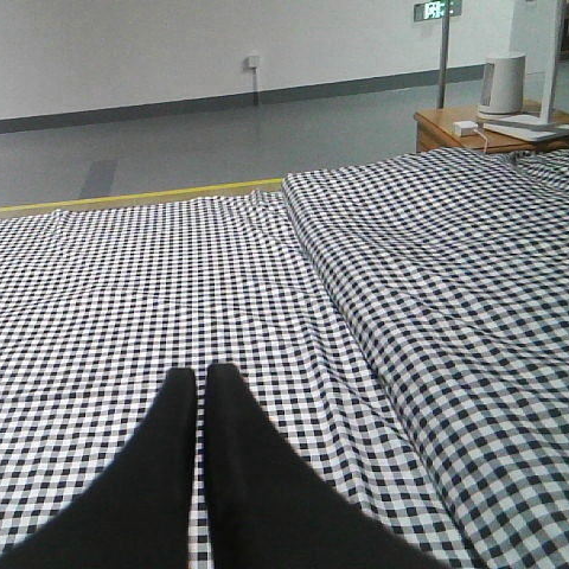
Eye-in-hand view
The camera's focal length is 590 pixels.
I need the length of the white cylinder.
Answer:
0.18 meters.
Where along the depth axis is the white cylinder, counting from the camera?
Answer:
1.78 meters.
